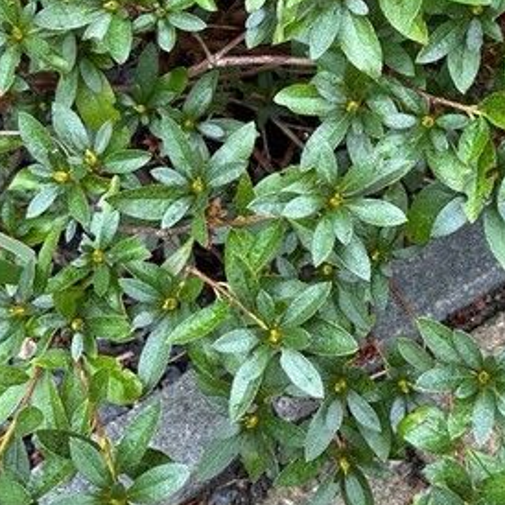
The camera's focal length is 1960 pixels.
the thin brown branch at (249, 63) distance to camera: 51.0 inches
